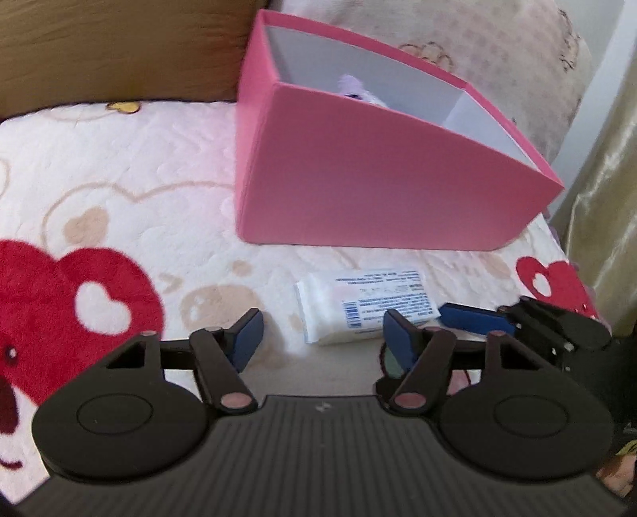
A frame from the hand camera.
What is the distance between the camera and the point at 174,297? Roughly is fine. -> The depth of the point at 174,297 is 15cm.
how far is the point at 154,363 from the point at 320,152 in real life
Roughly is fine. -> Taking depth into account, the point at 320,152 and the point at 154,363 are 12cm apart.
Of the point at 154,363 and the point at 383,186, which one is farther from the camera? -> As for the point at 383,186 and the point at 154,363, the farther away is the point at 383,186.
How far is the point at 183,22 away from the point at 359,196? Roughly is fine. -> The vector from the point at 183,22 to the point at 359,196 has a length of 23cm.
How far off is the point at 383,186 from the point at 249,182? Roughly is fine. -> The distance of the point at 249,182 from the point at 383,186 is about 8cm.
Which is nearer to us in this shot, the point at 359,196 or the point at 249,182? -> Of the point at 359,196 and the point at 249,182, the lower depth value goes to the point at 249,182.
